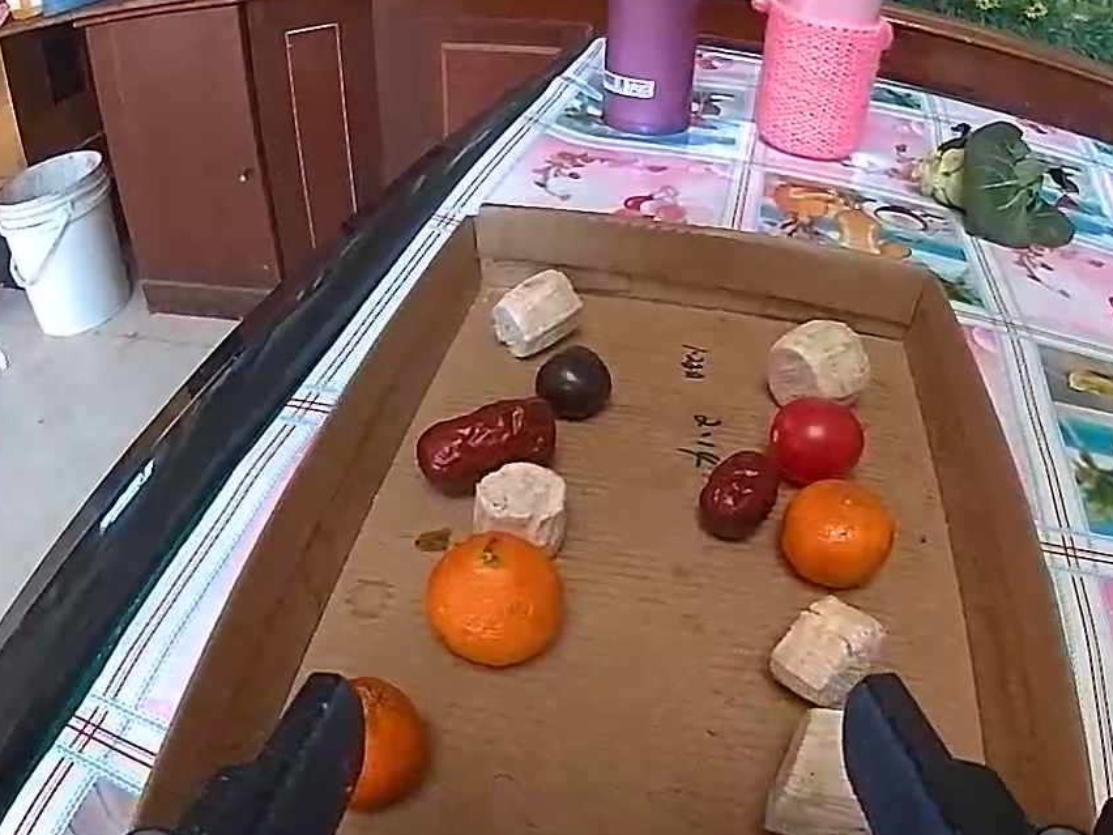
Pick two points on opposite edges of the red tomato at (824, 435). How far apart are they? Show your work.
Physical size ≈ 3.2 cm
Endpoints: (769, 448), (861, 428)
Size in pixels = √((861 − 769)² + (448 − 428)²) = 94 px
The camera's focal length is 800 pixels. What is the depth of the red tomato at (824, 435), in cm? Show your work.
Distance from the camera = focal length × physical size / size in pixels = 800 × 3.2 / 94 = 27.2 cm
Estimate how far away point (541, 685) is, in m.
0.209
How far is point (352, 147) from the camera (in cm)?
145.2
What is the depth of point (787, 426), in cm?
25.8
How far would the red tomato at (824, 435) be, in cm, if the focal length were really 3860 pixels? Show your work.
Distance from the camera = focal length × physical size / size in pixels = 3860 × 3.2 / 94 = 131.4 cm
